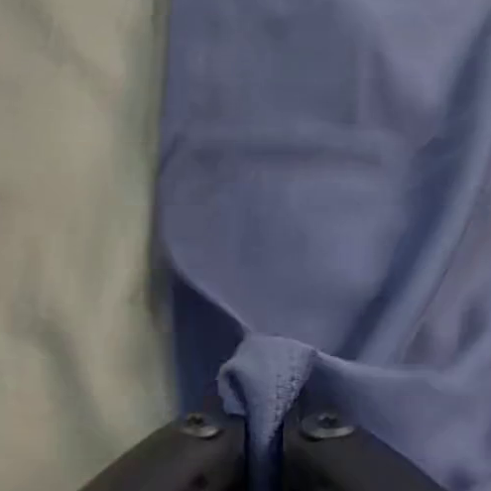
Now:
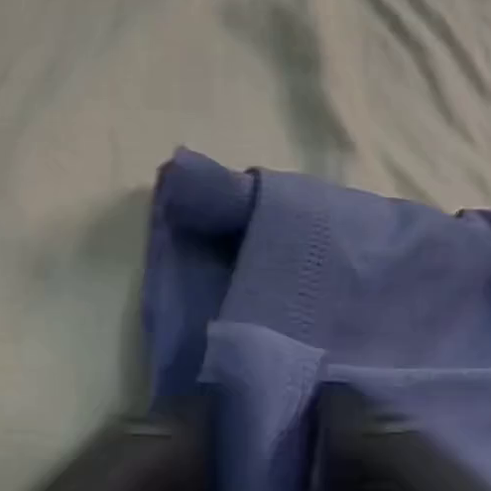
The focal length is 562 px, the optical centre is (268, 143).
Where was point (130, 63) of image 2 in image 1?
[10, 151]
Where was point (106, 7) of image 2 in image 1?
out of view
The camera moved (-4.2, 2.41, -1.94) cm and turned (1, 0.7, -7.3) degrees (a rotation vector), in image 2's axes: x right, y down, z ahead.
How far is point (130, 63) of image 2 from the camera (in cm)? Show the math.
In image 1: (10, 151)
Lens distortion: too large to triangulate
Depth by eye ≈ 20.5 cm
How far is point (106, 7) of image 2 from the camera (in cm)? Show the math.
In image 1: out of view, so can't triangulate
Depth by eye ≈ 21.9 cm
